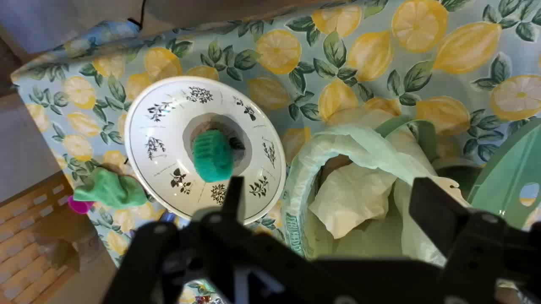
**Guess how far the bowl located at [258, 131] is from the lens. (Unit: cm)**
About 59.5cm

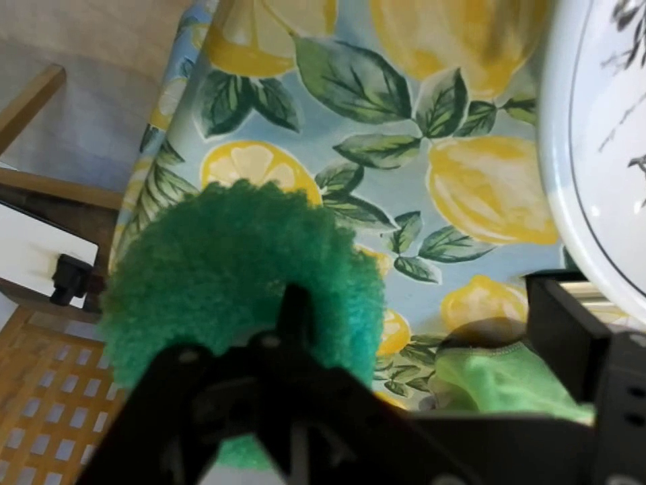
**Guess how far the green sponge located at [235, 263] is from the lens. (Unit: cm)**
About 15.8cm

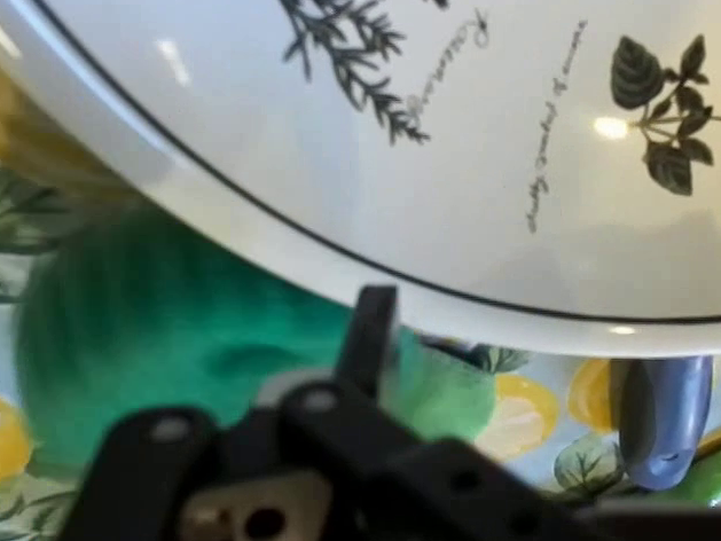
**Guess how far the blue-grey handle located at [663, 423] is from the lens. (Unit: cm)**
About 31.0cm

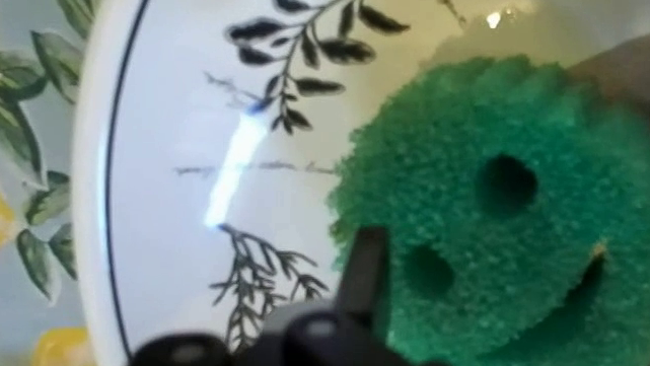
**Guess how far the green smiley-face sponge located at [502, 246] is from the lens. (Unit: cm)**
About 17.3cm

